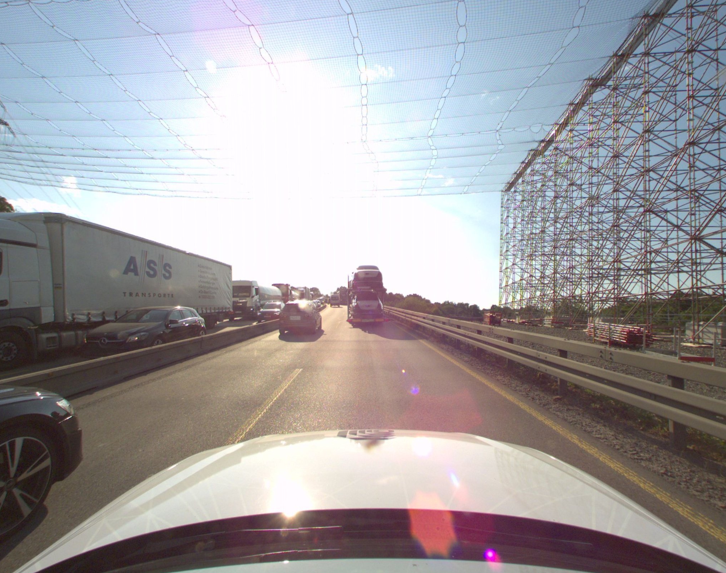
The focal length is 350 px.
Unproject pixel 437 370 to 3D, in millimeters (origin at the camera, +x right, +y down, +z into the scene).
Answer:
(1630, 1816, 7593)

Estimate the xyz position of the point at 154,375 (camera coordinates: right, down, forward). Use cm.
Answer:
(-446, 188, 735)

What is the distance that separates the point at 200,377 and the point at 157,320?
18.4 feet

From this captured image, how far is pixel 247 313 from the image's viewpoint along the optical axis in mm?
27758

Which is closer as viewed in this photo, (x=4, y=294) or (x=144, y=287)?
(x=4, y=294)

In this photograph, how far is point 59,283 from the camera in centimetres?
962

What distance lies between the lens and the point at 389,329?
63.1ft

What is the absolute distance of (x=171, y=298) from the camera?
15.4m

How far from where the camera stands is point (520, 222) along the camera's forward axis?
36.4 meters

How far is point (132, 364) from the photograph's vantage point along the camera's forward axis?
7.34 meters

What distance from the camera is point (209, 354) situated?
34.3 ft

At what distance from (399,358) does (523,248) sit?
99.9ft

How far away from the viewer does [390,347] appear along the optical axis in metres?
11.5

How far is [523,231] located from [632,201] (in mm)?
19499

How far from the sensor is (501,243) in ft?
141

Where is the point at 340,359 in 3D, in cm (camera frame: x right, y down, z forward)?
(-61, 192, 925)

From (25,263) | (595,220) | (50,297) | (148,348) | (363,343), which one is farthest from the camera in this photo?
(595,220)

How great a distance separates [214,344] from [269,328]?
23.1 ft

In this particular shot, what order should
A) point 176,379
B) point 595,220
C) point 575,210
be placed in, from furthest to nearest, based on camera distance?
point 595,220 > point 575,210 > point 176,379

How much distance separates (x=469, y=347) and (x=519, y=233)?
33430 mm

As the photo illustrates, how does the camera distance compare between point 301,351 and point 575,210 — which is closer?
point 301,351

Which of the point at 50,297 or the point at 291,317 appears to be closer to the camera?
the point at 50,297

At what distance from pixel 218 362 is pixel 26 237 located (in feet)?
18.4
